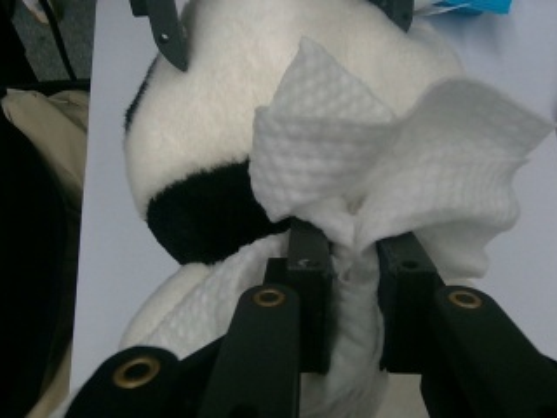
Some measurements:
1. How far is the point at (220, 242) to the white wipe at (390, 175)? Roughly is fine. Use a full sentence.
The estimated distance from the white wipe at (390, 175) to the point at (220, 242) is 55 millimetres.
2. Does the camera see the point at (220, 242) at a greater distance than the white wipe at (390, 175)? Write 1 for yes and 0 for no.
1
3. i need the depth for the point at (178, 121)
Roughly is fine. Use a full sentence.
The estimated depth of the point at (178, 121) from the camera is 126 millimetres.
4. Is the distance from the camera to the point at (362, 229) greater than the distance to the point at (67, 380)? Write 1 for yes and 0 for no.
0
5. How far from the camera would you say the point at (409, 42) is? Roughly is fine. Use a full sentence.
Along the camera's viewing axis, the point at (409, 42) is 118 millimetres out.
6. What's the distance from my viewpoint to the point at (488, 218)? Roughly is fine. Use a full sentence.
The point at (488, 218) lies at roughly 93 millimetres from the camera.
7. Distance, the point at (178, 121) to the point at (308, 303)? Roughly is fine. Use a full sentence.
Taking depth into account, the point at (178, 121) and the point at (308, 303) are 79 millimetres apart.
